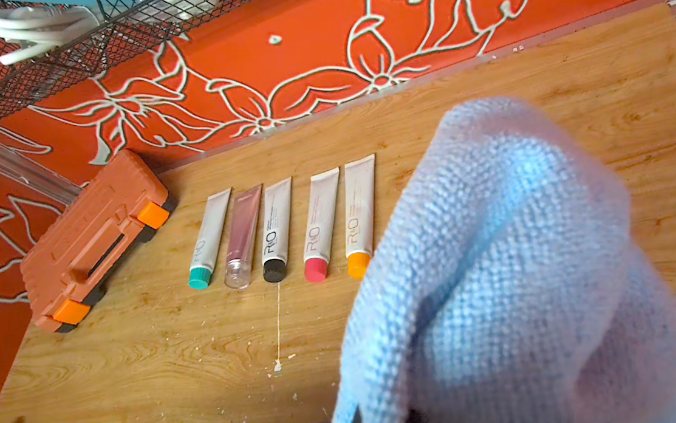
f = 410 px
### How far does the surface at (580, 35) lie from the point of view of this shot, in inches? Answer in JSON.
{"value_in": 20}

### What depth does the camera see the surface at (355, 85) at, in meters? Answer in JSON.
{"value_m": 0.67}

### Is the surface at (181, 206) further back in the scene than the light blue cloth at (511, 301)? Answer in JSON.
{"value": true}

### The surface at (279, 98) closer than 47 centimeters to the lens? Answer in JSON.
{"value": false}

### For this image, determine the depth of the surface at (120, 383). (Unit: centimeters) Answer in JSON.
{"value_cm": 64}

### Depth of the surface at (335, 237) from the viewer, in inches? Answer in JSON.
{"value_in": 22}

